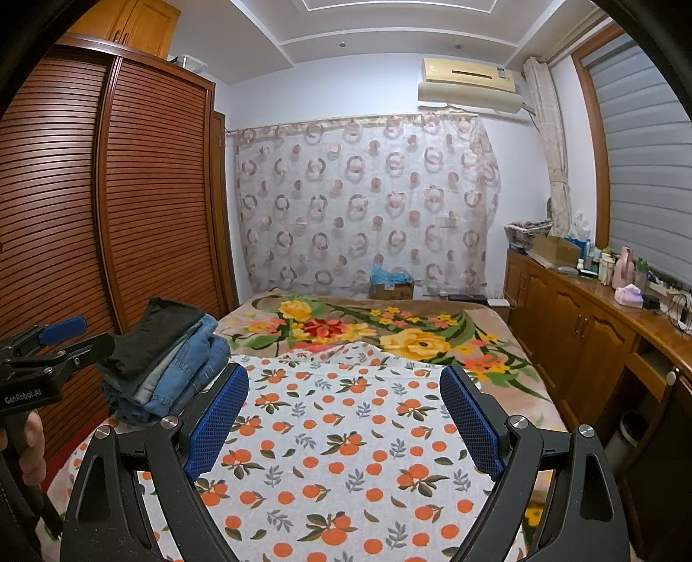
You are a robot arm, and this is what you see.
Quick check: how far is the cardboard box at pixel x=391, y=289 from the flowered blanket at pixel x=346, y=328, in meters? 0.79
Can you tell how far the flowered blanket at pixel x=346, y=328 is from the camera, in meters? 1.28
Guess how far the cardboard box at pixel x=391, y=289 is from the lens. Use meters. 1.96
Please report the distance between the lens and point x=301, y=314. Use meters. 1.42
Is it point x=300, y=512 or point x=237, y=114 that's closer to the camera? point x=300, y=512
